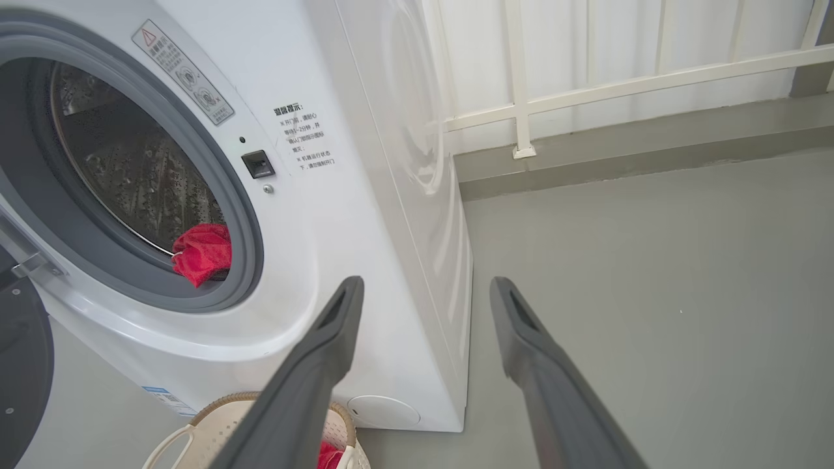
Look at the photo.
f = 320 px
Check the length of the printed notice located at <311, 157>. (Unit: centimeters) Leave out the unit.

4.6

